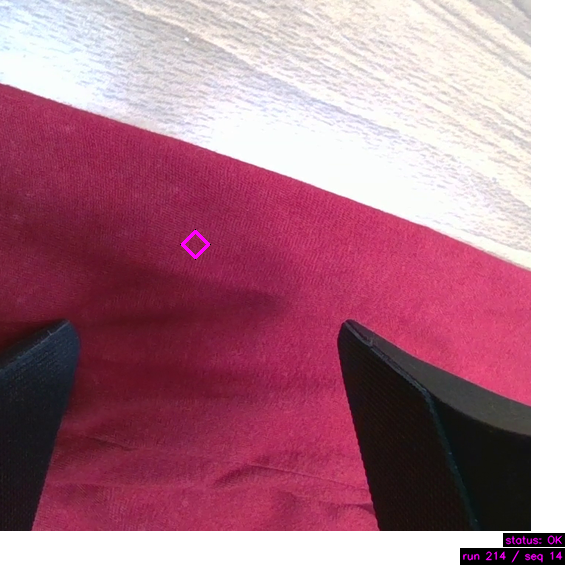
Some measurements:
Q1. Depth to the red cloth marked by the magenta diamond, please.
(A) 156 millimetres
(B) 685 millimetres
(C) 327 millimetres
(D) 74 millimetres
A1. A

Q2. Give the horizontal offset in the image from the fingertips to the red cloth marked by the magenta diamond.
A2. 4 millimetres to the left

